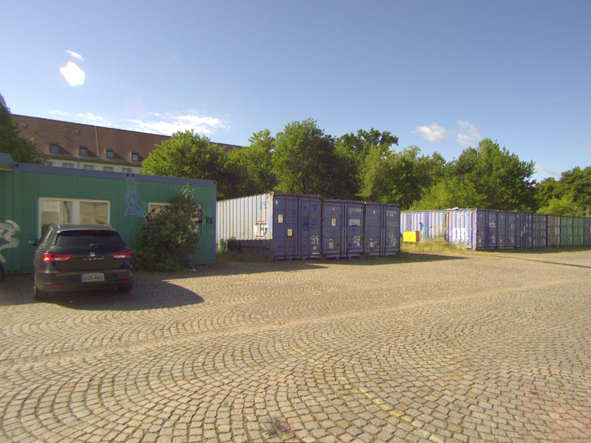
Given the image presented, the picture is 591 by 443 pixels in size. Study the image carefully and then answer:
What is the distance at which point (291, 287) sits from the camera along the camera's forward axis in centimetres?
873

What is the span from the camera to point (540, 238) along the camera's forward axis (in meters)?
28.2

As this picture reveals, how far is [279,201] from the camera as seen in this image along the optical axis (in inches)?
577

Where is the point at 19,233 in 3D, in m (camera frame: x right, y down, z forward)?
(-7.67, 0.31, 9.98)

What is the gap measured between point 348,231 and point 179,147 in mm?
20479

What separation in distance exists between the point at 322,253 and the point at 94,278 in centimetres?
1041

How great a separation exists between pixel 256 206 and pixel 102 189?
6.08 m

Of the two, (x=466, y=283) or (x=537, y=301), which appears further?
(x=466, y=283)

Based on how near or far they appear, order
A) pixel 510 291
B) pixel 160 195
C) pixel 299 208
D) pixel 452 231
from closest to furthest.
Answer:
pixel 510 291 < pixel 160 195 < pixel 299 208 < pixel 452 231

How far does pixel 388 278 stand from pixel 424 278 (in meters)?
1.03

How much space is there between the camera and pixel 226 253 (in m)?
16.1

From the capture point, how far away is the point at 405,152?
1942 inches

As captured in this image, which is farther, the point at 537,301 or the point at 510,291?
the point at 510,291

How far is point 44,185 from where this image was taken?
10.3 meters

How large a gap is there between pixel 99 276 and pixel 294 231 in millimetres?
9045

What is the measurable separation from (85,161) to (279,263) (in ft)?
193

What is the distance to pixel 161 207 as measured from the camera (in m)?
11.4

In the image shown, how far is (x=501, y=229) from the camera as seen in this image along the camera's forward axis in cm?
2469

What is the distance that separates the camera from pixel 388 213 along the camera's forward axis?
60.1ft

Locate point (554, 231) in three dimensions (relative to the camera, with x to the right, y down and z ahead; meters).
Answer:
(20.87, 0.80, 29.59)

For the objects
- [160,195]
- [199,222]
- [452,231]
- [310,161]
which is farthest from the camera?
[310,161]

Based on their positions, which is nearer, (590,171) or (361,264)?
(361,264)

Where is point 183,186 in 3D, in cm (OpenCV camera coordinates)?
(-392, -116, 1265)
